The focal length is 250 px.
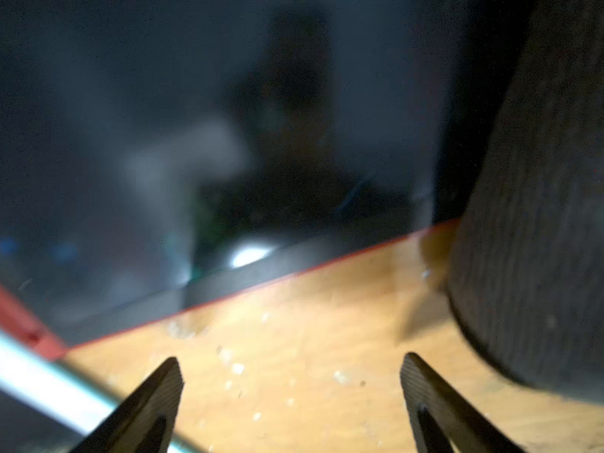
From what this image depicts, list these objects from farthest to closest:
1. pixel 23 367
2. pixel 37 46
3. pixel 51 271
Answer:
1. pixel 23 367
2. pixel 51 271
3. pixel 37 46

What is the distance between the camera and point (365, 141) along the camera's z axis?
2.74 inches

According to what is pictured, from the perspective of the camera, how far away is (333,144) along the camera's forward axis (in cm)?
7.0

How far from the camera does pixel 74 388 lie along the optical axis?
0.358 ft

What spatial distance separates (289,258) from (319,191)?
2.4 cm

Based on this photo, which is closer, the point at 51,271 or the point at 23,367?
the point at 51,271

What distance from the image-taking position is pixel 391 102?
0.07m

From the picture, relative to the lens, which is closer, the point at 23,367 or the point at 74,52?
the point at 74,52

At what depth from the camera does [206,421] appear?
12.7 centimetres

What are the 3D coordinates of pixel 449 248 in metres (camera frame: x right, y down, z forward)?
(0.047, 0.007, 0.086)

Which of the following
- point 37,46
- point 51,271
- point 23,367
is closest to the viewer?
point 37,46

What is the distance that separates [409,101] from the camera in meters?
0.07

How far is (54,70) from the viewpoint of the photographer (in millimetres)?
58

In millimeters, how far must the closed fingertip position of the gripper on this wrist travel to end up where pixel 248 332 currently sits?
19

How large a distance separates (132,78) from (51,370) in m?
0.12

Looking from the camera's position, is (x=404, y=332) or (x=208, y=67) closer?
(x=208, y=67)

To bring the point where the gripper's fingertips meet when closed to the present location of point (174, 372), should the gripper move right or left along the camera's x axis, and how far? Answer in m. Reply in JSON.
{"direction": "left", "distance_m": 0.040}

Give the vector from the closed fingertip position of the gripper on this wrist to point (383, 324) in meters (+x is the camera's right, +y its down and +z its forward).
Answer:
(0.038, -0.015, 0.006)

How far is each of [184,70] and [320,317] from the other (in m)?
0.09

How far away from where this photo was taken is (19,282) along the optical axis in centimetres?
8.4

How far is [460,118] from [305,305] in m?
0.07

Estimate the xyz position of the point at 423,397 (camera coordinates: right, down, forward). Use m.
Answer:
(0.038, 0.050, 0.084)

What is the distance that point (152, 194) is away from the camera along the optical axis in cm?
7.4

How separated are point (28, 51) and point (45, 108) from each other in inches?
0.47

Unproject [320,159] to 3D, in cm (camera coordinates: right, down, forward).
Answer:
(0.5, -1.7, 7.1)

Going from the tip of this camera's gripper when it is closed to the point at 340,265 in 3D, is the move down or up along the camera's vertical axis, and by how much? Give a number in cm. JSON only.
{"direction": "up", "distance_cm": 3.8}

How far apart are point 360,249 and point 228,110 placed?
0.185 ft
